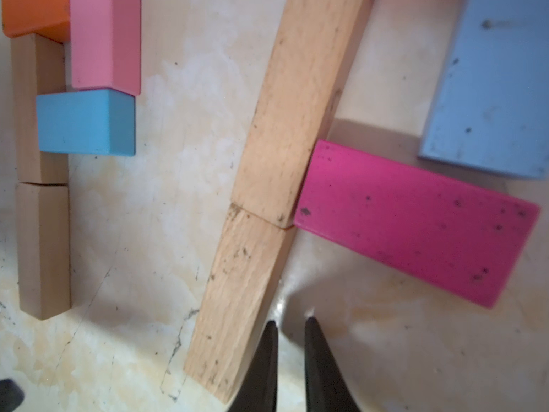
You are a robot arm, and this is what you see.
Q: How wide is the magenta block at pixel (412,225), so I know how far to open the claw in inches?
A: Around 1.1 inches.
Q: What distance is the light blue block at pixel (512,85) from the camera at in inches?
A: Around 2.3 inches.
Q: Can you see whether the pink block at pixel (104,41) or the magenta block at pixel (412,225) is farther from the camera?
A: The pink block.
